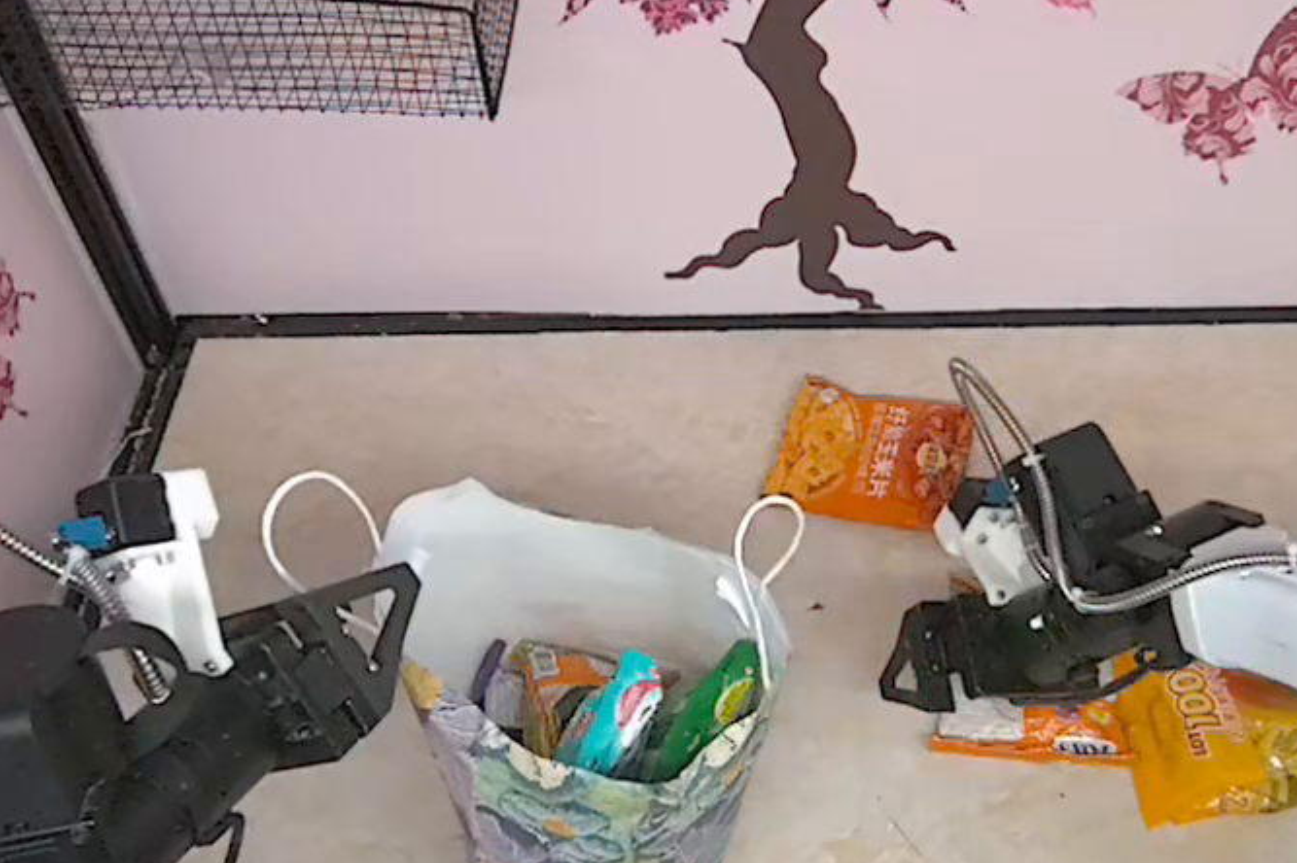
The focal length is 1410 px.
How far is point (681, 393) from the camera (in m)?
1.185
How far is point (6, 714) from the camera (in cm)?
47.8
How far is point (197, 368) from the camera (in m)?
1.206
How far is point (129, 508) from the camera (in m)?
0.588
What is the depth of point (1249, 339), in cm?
122.6
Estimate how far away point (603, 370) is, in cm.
120.8
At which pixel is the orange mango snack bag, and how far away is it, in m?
(557, 679), 0.899 m
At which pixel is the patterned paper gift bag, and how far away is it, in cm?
(594, 716), 73.3 cm
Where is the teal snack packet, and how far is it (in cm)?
(625, 727), 74.3 cm
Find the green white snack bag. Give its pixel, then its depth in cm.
(730, 689), 77.3 cm
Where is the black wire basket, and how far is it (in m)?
(133, 4), 1.226 m
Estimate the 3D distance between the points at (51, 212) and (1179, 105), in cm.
90.2
